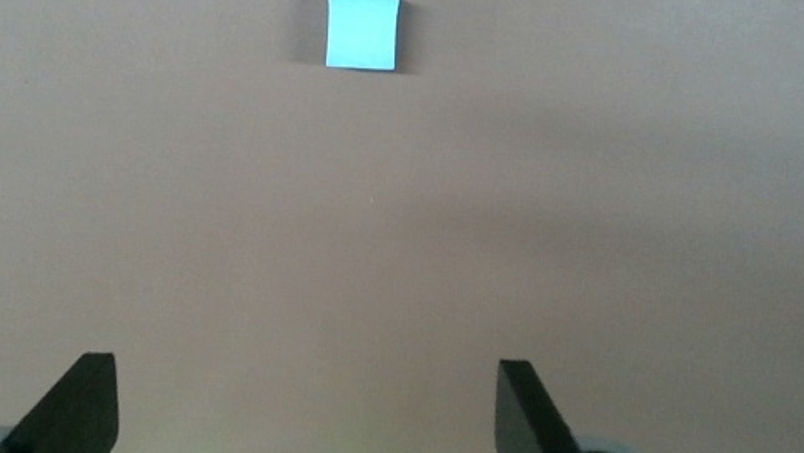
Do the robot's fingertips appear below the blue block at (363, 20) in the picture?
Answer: yes
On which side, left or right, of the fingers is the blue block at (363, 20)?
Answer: right
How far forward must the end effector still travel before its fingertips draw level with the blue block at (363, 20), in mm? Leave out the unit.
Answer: 393
